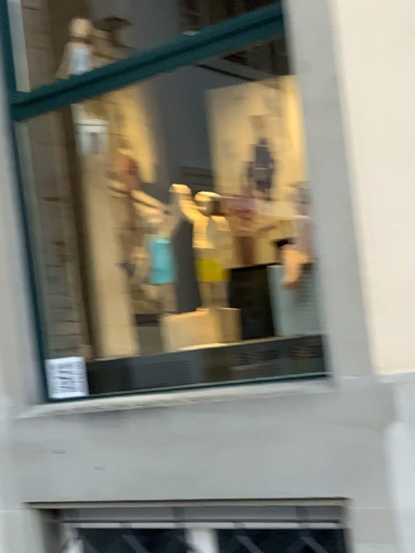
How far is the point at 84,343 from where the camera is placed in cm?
451

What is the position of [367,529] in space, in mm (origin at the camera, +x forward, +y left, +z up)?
(3058, -548, -865)

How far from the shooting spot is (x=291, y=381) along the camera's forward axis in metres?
3.96

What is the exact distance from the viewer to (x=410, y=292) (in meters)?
3.02

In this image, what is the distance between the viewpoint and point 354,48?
313cm

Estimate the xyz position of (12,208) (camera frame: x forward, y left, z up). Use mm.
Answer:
(3991, 862, 300)

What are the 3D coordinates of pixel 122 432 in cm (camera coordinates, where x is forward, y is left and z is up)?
(365, 35, -64)

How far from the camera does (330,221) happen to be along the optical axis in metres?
3.23

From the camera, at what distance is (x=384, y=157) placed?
3073mm

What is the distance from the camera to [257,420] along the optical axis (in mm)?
3326

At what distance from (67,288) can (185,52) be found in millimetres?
1410

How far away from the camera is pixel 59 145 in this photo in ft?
15.1

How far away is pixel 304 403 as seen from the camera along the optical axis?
3227mm
